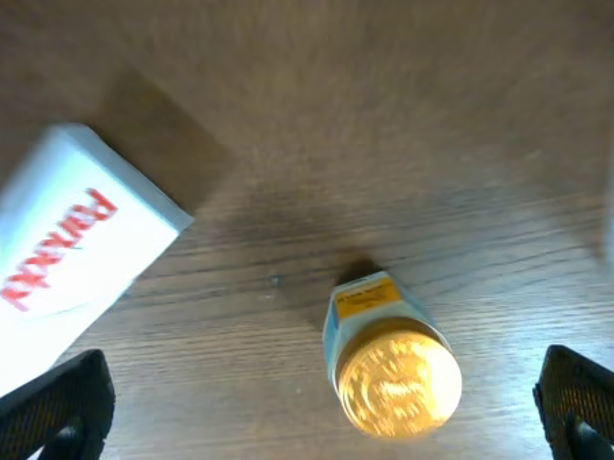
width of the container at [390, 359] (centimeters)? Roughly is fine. around 4 cm
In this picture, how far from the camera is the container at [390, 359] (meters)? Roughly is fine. around 0.14 m
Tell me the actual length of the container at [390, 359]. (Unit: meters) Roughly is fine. around 0.06 m
